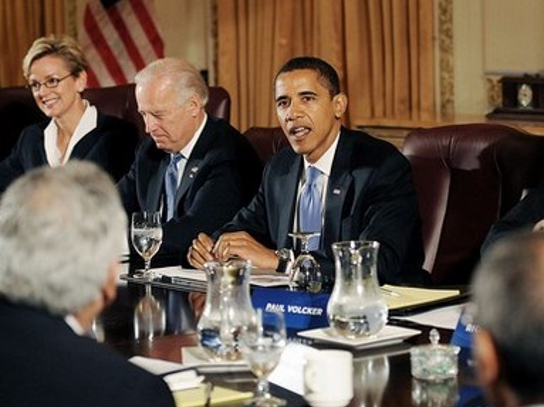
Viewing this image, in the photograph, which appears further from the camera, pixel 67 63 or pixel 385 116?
pixel 385 116

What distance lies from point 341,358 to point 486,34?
15.0ft

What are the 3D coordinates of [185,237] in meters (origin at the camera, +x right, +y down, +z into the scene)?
(-0.28, 0.11, 4.84)

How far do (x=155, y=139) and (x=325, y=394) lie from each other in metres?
2.68

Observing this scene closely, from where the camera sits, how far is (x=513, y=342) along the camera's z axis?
165 cm

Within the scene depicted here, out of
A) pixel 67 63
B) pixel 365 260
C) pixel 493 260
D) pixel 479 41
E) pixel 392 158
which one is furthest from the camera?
pixel 479 41

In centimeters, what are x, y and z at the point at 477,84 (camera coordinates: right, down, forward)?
(95, -55, 696)

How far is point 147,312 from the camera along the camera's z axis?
3545 mm

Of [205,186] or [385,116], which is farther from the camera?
[385,116]

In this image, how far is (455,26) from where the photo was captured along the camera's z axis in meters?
7.03

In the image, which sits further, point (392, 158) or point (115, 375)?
point (392, 158)

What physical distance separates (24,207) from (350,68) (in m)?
5.31

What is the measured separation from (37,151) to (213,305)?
10.8 feet

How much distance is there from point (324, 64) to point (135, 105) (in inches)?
79.0

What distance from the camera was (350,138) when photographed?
449 cm

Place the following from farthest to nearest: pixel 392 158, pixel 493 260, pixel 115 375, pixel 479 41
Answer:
pixel 479 41, pixel 392 158, pixel 115 375, pixel 493 260

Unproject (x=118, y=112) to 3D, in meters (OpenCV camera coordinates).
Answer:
(-0.65, -0.39, 6.44)

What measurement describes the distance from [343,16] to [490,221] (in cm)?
295

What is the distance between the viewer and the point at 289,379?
2.73 metres

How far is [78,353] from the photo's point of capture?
6.87 ft

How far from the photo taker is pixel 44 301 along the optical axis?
2153mm

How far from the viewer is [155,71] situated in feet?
16.9

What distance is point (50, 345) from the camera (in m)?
2.10
